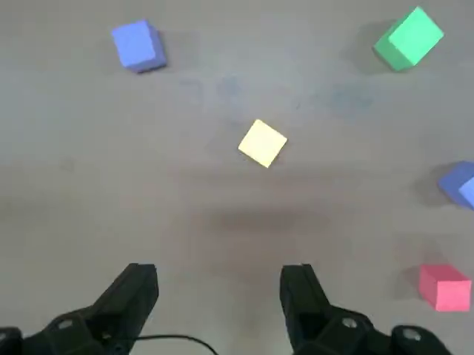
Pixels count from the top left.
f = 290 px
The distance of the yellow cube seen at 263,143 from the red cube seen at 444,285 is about 17 inches.
